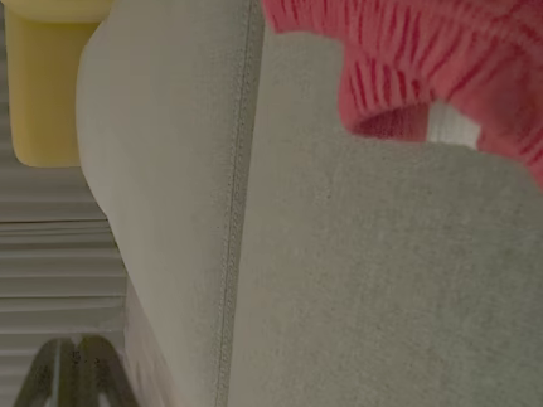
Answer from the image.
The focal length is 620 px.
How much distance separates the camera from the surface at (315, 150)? 11.7 in
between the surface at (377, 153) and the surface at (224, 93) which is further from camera the surface at (224, 93)
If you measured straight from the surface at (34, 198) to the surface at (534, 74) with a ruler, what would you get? 144.6 in
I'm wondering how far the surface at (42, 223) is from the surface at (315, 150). 139.1 in
